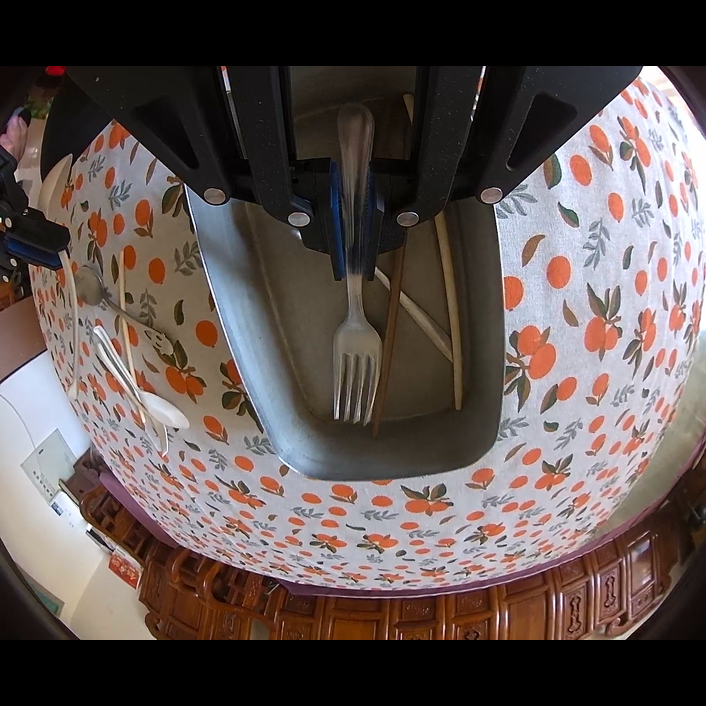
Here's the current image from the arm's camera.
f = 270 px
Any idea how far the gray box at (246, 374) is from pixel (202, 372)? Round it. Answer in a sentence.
The distance from the gray box at (246, 374) to pixel (202, 372) is 10 centimetres.
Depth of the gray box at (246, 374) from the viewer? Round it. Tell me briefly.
The depth of the gray box at (246, 374) is 13 centimetres.
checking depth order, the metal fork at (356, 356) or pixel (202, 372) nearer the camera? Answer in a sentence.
Of the metal fork at (356, 356) and pixel (202, 372), the shallower in depth is the metal fork at (356, 356).
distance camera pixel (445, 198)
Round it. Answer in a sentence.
From where the picture was taken, pixel (445, 198) is about 7 centimetres away.
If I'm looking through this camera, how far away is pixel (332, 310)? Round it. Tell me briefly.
In camera coordinates, pixel (332, 310) has a depth of 16 centimetres.
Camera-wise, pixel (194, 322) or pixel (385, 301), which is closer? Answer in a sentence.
Of pixel (194, 322) and pixel (385, 301), the lower depth value goes to pixel (385, 301).
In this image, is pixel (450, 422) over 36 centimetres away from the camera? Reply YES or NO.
NO
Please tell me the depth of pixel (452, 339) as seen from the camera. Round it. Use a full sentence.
The distance from the camera to pixel (452, 339) comes out to 15 centimetres.
